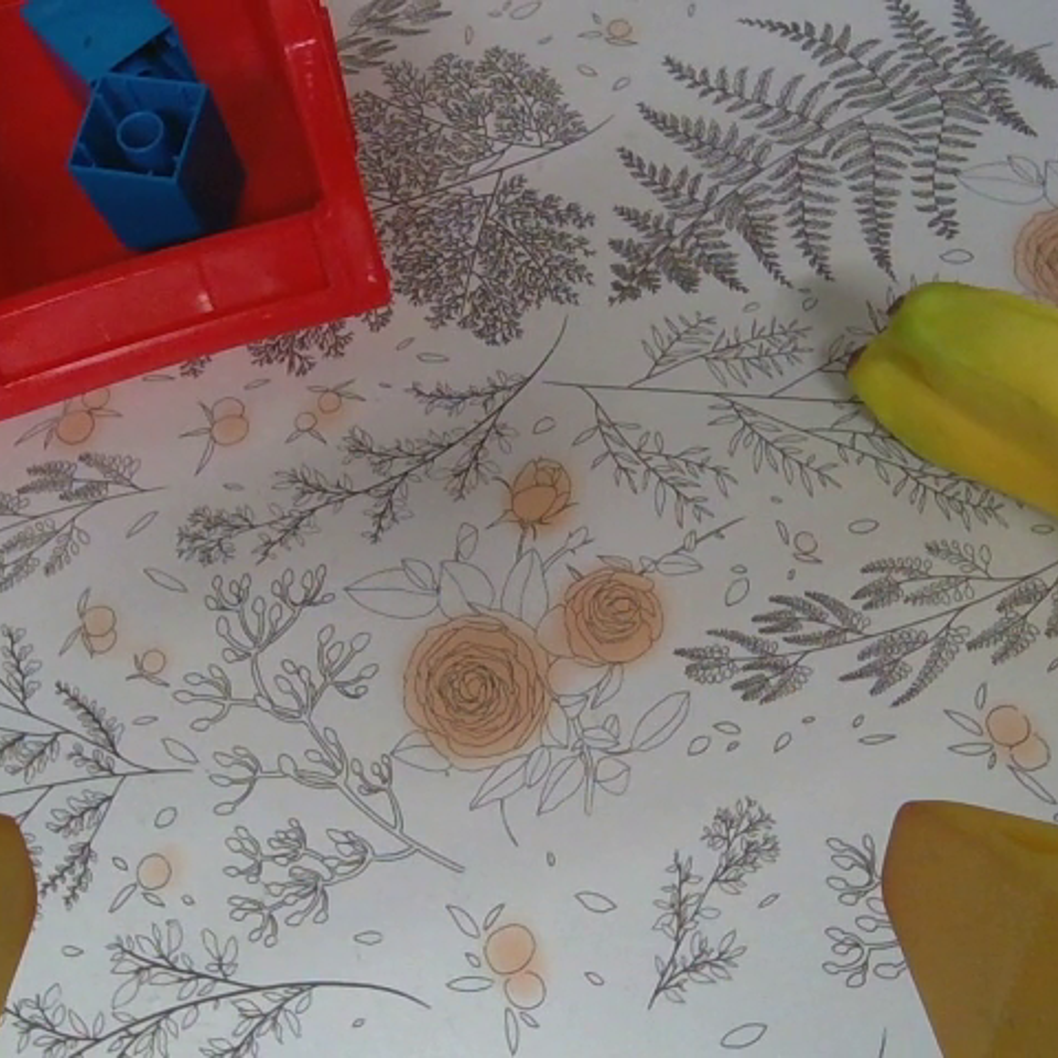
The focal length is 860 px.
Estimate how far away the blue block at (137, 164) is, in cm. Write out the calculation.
Physical size ≈ 4.2 cm
Edges: (83, 187), (223, 128)
Apparent size = √((223 − 83)² + (187 − 128)²) = 152 px
Distance from the camera = focal length × physical size / apparent size = 860 × 4.2 / 152 = 23.8 cm
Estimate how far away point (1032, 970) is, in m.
0.072
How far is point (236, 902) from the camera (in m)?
0.220
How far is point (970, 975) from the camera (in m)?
0.080
